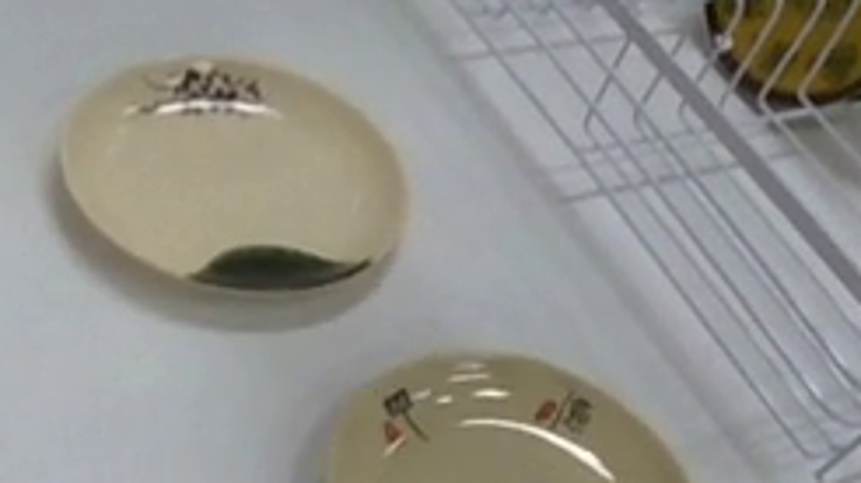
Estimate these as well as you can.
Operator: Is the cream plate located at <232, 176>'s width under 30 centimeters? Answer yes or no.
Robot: yes
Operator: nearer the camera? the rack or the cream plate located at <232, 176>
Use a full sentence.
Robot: Checking the rack against the cream plate located at <232, 176>, the one with less depth is the cream plate.
